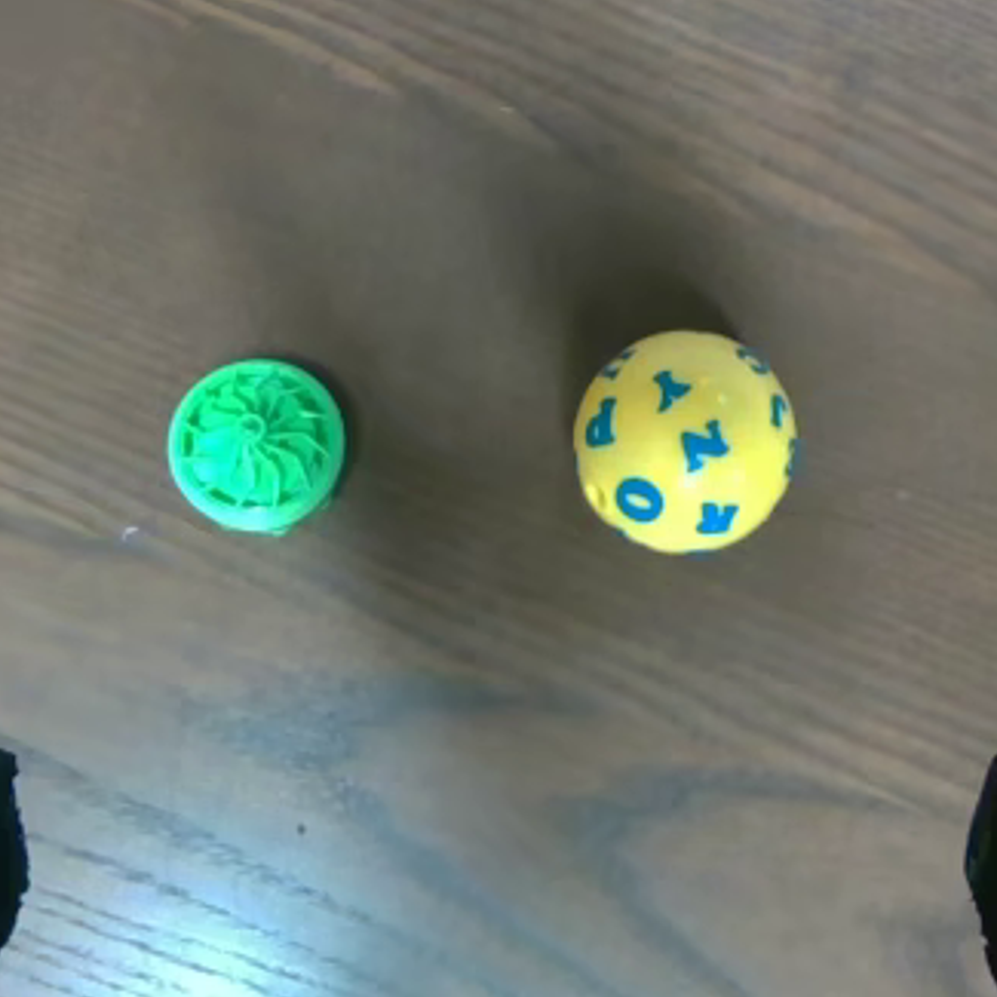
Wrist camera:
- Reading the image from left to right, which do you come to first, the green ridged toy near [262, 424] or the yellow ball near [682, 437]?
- the green ridged toy
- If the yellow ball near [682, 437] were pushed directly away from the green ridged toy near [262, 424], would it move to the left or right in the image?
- right
